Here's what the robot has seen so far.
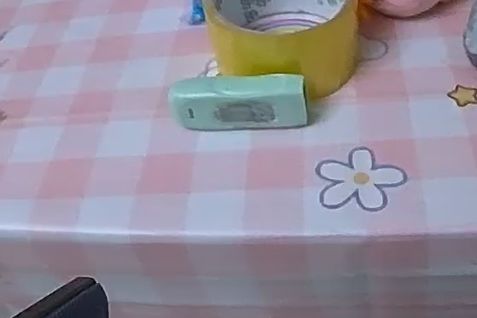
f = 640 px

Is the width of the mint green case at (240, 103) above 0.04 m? No.
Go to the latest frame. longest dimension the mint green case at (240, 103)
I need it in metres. About 0.066 m, I think.
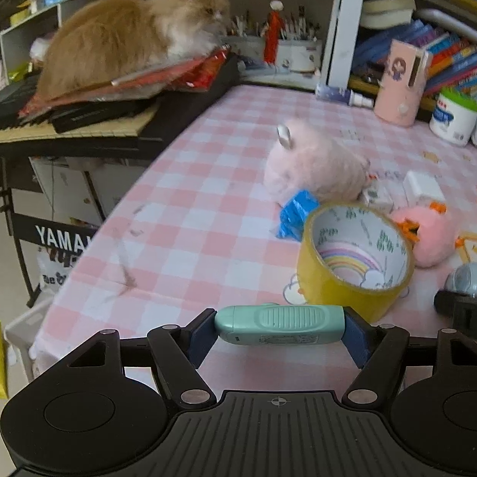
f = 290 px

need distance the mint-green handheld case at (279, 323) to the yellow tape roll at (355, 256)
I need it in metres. Roughly 0.133 m.
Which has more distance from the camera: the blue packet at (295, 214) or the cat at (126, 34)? It's the cat.
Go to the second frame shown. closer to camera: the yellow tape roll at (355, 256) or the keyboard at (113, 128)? The yellow tape roll is in front.
